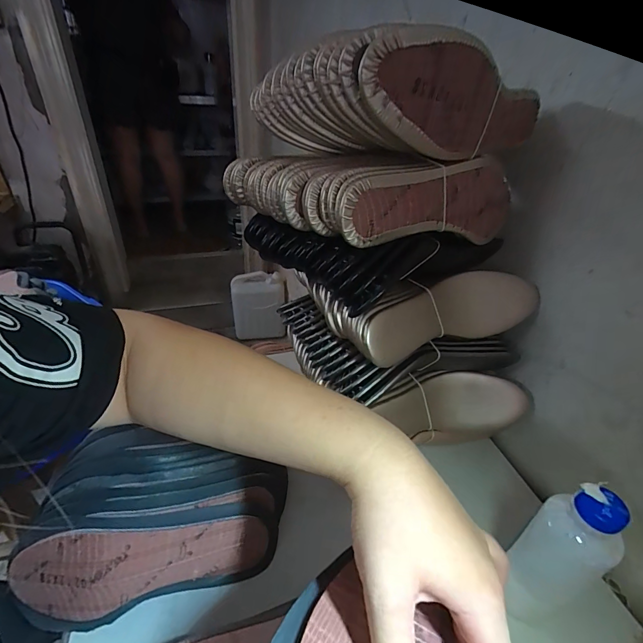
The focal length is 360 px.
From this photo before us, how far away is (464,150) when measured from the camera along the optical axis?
0.980 feet

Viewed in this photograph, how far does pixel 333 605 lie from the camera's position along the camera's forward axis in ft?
0.67

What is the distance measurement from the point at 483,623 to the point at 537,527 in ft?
0.60

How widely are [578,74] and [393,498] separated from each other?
16.32 inches

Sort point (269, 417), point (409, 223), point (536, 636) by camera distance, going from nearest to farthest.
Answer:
point (269, 417)
point (409, 223)
point (536, 636)

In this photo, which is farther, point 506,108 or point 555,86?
point 555,86

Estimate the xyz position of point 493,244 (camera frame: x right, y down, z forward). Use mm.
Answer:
(185, -83, 391)

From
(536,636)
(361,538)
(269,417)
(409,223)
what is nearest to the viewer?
(361,538)

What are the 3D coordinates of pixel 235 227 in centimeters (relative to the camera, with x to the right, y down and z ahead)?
(-50.4, -55.1, 213.4)

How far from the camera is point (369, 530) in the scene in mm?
186

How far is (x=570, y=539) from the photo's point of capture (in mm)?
289

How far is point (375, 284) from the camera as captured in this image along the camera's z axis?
11.45 inches

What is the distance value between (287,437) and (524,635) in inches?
12.77

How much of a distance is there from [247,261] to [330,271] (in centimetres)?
186.0

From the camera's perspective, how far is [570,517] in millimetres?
290

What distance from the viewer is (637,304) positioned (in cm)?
32.5

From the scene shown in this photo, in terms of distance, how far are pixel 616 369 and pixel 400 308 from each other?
8.56 inches

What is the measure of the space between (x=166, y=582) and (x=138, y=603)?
0.114 feet

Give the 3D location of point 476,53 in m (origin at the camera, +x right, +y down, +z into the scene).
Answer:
(0.108, -0.186, 0.252)

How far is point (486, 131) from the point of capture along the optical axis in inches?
11.85

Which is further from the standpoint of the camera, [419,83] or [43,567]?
[43,567]

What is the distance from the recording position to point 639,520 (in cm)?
35.4

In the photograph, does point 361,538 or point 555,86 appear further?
point 555,86
